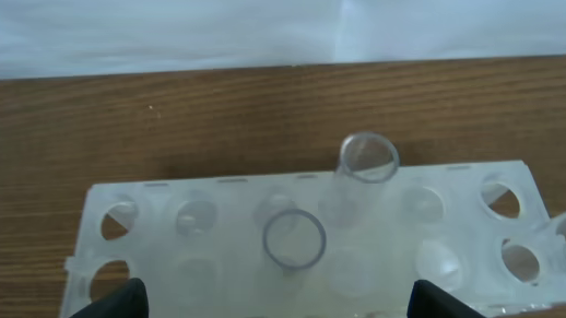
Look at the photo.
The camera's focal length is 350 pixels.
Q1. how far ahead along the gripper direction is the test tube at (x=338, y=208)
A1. 4.8 centimetres

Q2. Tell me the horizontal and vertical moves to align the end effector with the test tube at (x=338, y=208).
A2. right: 2.3 centimetres and up: 0.1 centimetres

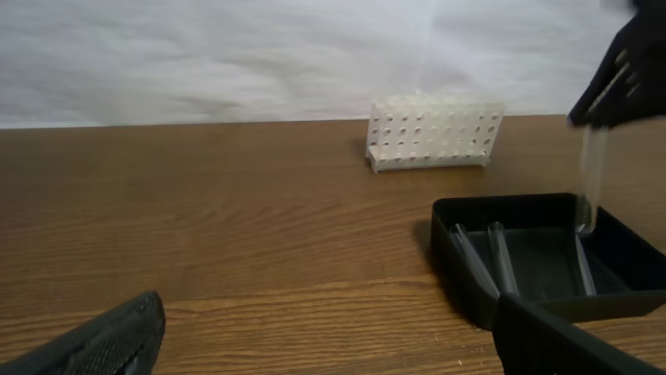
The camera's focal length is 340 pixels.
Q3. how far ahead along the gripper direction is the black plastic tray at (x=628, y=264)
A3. 18.9 centimetres

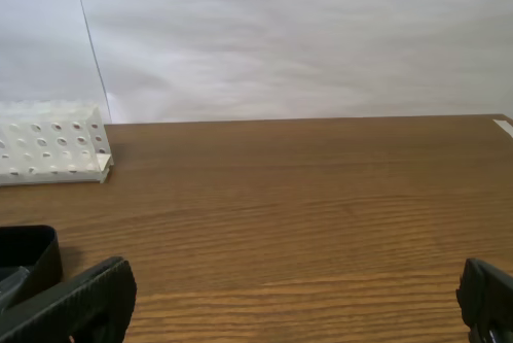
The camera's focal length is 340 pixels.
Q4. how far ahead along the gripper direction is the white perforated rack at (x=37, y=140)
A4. 26.5 centimetres

